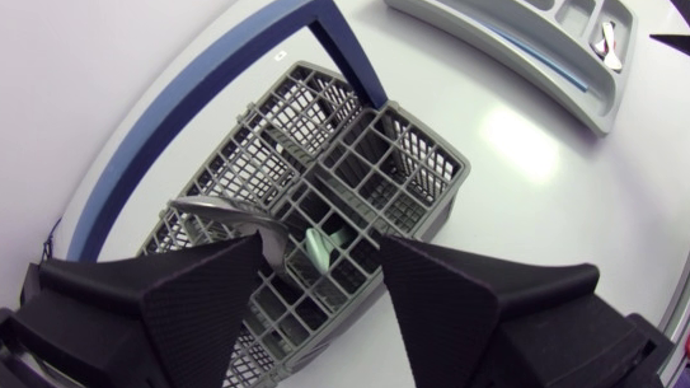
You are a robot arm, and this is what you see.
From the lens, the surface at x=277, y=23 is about 0.083 metres away.
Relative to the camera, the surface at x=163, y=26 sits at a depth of 0.430 metres.
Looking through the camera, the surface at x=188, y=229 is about 0.183 metres away.
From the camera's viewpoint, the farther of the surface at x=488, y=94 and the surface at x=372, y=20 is the surface at x=372, y=20.
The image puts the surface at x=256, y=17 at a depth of 0.083 metres.
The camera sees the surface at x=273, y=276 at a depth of 0.154 metres.
